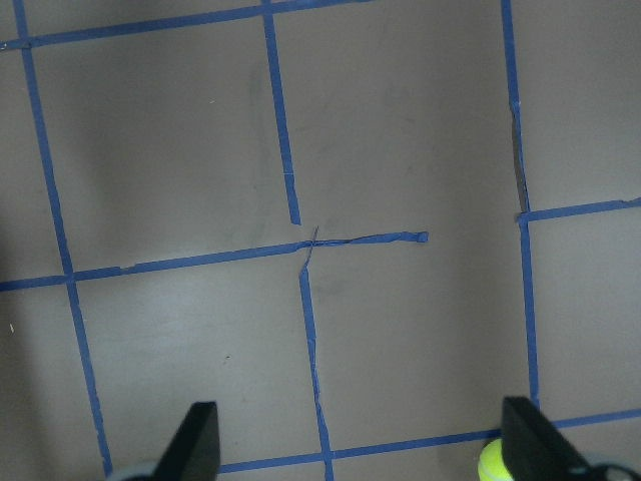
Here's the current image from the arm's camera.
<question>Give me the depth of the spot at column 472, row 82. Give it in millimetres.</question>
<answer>It's about 473 millimetres away.</answer>
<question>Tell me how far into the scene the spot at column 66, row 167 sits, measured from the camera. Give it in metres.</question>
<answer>About 0.475 metres from the camera.</answer>
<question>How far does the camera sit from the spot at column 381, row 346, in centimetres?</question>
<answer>It's roughly 50.2 centimetres from the lens.</answer>
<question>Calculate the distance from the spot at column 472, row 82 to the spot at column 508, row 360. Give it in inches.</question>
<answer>They're about 11.7 inches apart.</answer>
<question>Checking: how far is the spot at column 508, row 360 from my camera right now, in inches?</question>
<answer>Depth: 20.0 inches.</answer>
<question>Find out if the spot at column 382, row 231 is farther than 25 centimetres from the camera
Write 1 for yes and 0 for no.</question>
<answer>1</answer>
